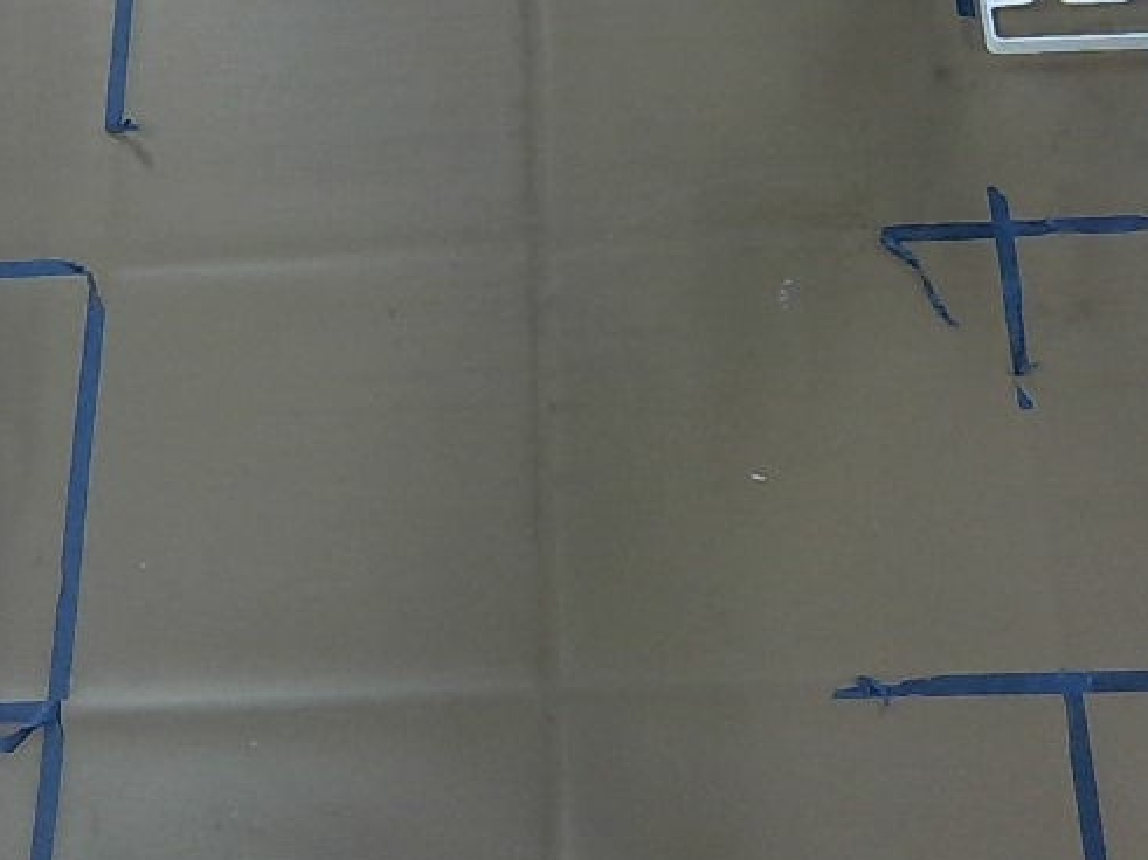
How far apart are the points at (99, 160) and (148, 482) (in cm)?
19.4
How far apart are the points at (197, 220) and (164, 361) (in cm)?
8.5
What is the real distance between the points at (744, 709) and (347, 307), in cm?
29.1
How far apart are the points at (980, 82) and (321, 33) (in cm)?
37.5
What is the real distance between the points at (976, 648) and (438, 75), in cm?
42.3
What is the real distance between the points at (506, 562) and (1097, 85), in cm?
42.1
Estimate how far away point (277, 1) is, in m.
0.96
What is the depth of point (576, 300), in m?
0.87
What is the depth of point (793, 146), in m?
0.90
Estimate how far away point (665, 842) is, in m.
0.75
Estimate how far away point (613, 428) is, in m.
0.84
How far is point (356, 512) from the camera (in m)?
0.83
